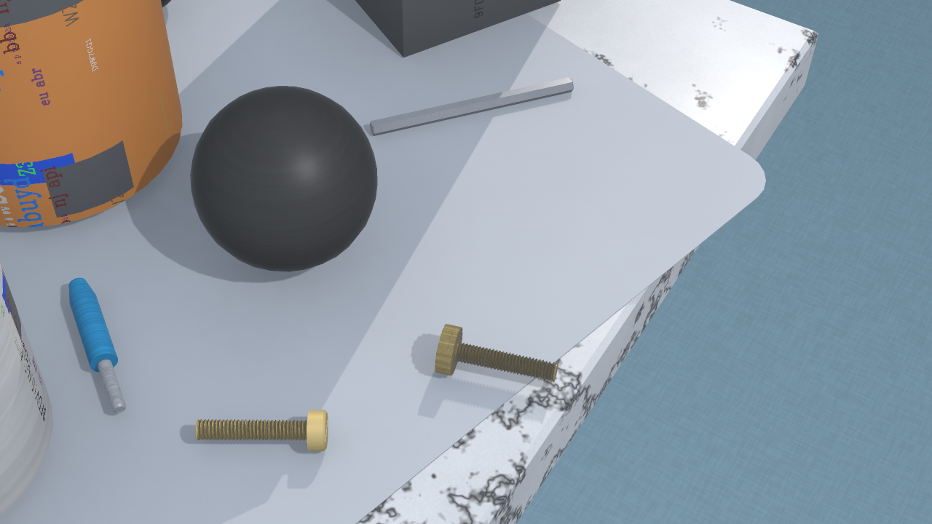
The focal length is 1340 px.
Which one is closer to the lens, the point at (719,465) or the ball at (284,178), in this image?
Of the two, the point at (719,465) and the ball at (284,178), the one nearest the camera is the ball at (284,178).
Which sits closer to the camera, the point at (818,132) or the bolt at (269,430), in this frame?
Comparing how far the point at (818,132) and the bolt at (269,430) are from the camera, the nearer is the bolt at (269,430).
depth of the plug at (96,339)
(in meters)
From the lens, the plug at (96,339) is about 0.388 metres away.
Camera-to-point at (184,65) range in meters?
The scene depth at the point at (184,65) is 0.480 metres.
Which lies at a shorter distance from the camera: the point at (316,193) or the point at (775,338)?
Measured from the camera, the closer of the point at (316,193) and the point at (775,338) is the point at (316,193).
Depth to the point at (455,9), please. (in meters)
The point at (455,9) lies at roughly 0.481 metres from the camera.
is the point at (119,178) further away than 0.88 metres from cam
no
